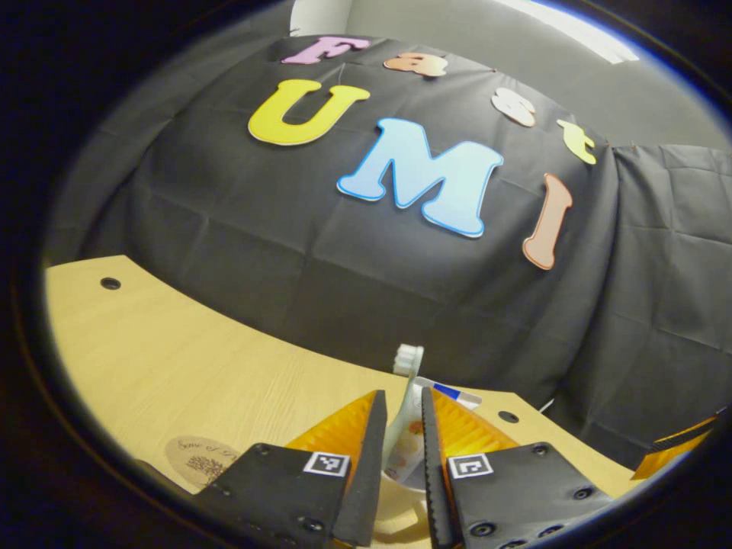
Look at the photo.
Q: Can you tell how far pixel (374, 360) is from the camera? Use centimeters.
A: I'd estimate 64.3 cm.
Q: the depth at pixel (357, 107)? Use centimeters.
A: Maybe 63.3 cm.
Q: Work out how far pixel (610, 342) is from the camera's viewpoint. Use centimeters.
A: 48.4 cm or so.
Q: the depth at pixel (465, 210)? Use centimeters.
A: Maybe 66.2 cm.
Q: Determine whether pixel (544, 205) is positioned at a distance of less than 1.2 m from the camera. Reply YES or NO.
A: YES
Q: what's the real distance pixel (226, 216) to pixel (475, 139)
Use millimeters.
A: Somewhere around 844 mm.
